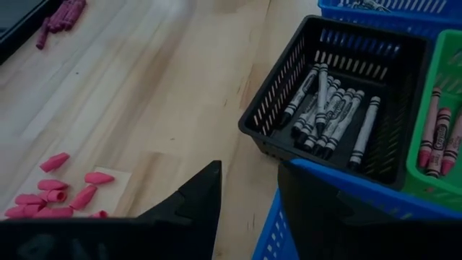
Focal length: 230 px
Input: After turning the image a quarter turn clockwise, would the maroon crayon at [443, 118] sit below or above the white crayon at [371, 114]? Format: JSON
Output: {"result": "below"}
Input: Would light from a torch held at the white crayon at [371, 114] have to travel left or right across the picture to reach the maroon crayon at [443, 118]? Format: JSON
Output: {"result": "right"}
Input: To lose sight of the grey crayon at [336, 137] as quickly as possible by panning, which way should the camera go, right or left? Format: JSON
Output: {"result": "left"}
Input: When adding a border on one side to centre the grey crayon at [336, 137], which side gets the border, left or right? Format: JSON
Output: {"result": "right"}
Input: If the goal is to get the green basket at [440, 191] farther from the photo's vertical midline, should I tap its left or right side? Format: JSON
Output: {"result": "left"}
